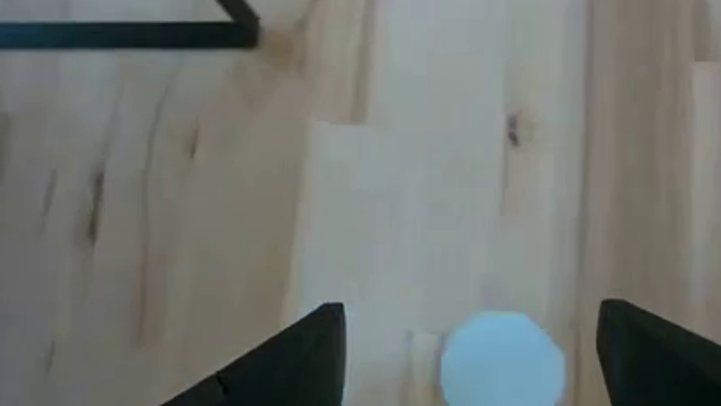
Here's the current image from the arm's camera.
the spot at (254, 148) further than 50cm from cam
Yes or no? no
Are the camera and the spot at (470, 245) more than 9cm apart? Yes or no? yes
Determine the distance from the spot at (640, 362) to the spot at (470, 245). (Unit: cm) Tell me briefly. Looks like 10.5cm.
